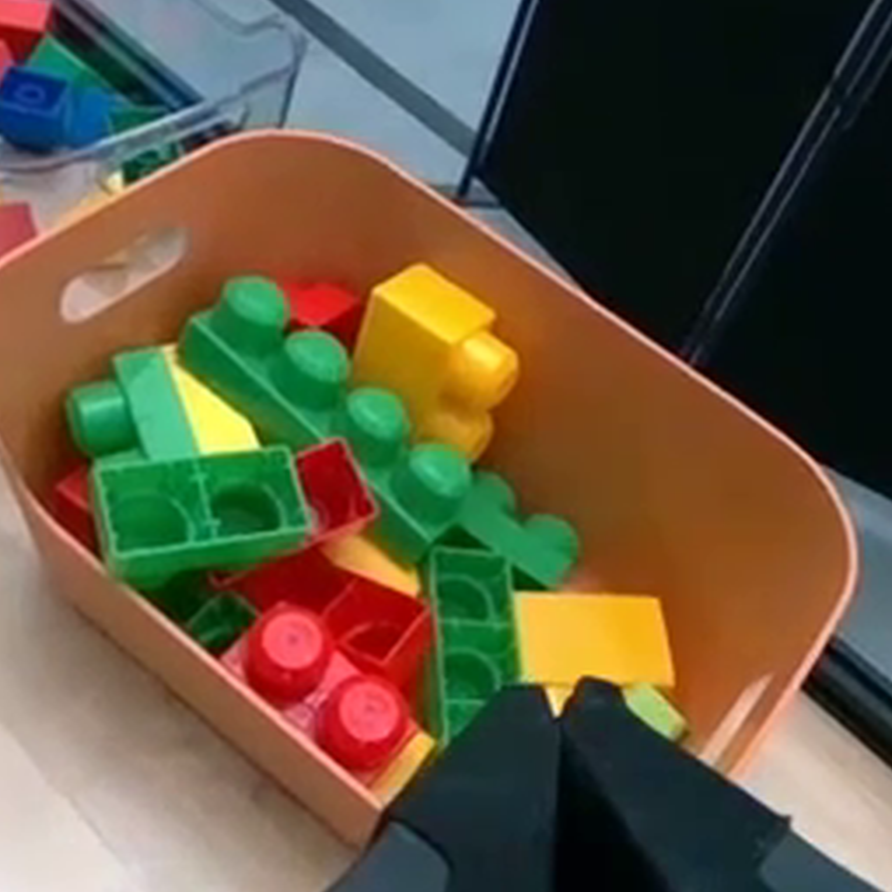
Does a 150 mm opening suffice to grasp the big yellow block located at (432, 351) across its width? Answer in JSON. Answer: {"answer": true}
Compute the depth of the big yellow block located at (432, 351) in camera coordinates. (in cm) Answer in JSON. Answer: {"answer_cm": 42.2}
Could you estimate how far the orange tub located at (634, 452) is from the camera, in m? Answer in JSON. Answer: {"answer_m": 0.428}
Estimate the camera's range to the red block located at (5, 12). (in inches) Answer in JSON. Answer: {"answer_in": 21.7}
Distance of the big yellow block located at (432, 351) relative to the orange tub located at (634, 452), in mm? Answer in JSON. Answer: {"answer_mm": 86}
